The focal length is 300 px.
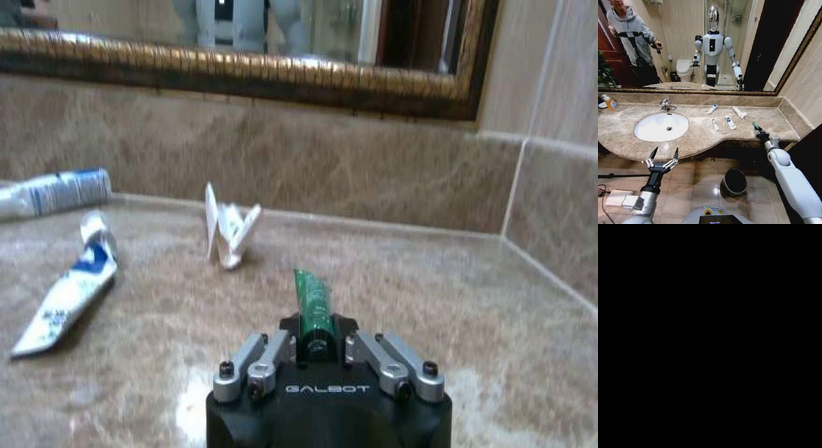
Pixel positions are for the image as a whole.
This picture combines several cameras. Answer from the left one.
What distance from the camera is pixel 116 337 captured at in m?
0.239

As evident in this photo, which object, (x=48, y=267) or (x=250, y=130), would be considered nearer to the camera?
(x=48, y=267)

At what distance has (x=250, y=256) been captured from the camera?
369 mm

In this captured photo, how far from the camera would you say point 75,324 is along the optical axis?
0.809 ft

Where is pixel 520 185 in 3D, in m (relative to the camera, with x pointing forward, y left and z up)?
(0.468, -0.338, 0.055)

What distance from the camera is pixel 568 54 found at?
411 mm

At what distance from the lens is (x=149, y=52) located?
439 mm

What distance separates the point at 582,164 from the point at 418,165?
19.3 centimetres

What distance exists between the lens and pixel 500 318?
309mm

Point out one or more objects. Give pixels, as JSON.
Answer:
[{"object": "green tube", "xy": [312, 300]}]

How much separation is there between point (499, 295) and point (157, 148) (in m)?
0.498

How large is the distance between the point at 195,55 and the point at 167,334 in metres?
0.321

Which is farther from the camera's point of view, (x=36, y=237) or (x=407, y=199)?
(x=407, y=199)

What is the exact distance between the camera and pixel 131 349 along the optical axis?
0.230 metres

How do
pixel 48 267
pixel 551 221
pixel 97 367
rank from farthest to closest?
pixel 551 221 > pixel 48 267 > pixel 97 367

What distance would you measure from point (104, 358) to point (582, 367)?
15.21 inches

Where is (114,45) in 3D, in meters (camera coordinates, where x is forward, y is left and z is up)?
(0.438, 0.271, 0.204)

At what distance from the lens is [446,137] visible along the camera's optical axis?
46.4 centimetres
